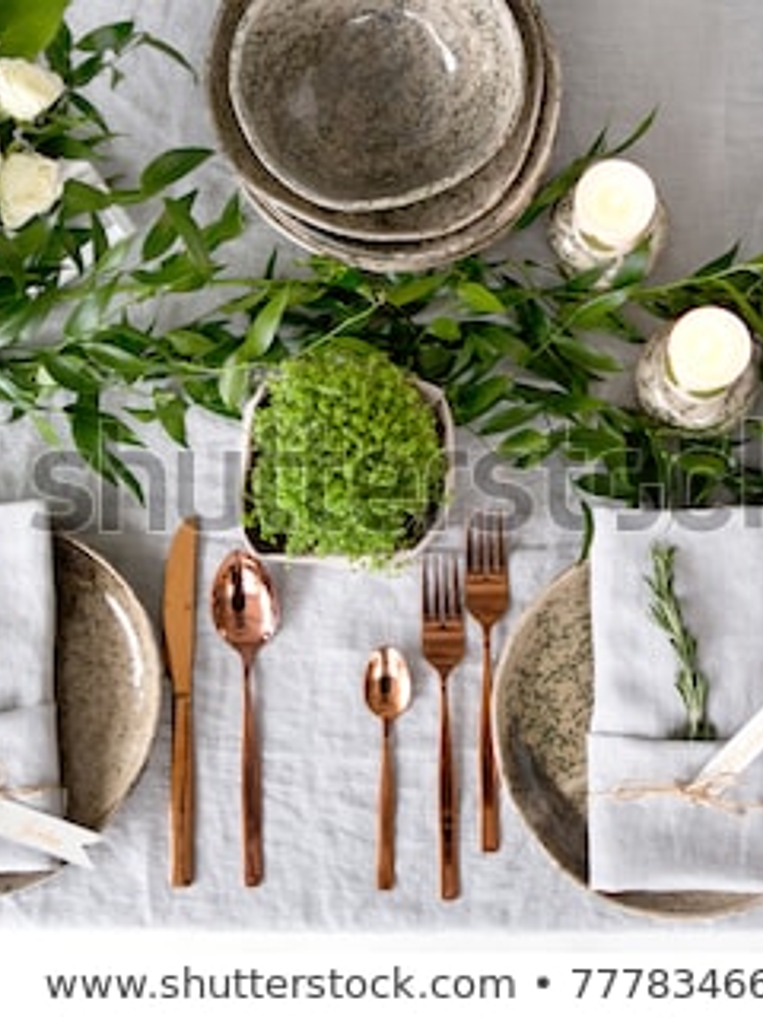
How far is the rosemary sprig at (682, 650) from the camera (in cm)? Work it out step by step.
Edges: (653, 545), (701, 741)
Real size across the line of sight ≈ 13.8 cm
Size in pixels = √((701 - 653)² + (741 - 545)²) = 202 px
Focal length ≈ 1320 px
Depth = focal length × real size / size in pixels = 1320 × 13.8 / 202 = 90.2 cm
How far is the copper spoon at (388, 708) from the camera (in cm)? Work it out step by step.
Edges: (387, 644), (387, 891)
Real size across the line of sight ≈ 17.4 cm
Size in pixels = 891 - 644 = 247 px
Depth = focal length × real size / size in pixels = 1320 × 17.4 / 247 = 93.0 cm
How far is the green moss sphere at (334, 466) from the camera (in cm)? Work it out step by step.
Edges: (348, 341), (348, 560)
Real size across the line of sight ≈ 13.2 cm
Size in pixels = 560 - 341 = 219 px
Depth = focal length × real size / size in pixels = 1320 × 13.2 / 219 = 79.6 cm
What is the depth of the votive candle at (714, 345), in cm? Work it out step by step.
Edges: (708, 306), (708, 395)
Real size across the line of sight ≈ 5.6 cm
Size in pixels = 395 - 306 = 89 px
Depth = focal length × real size / size in pixels = 1320 × 5.6 / 89 = 83.1 cm
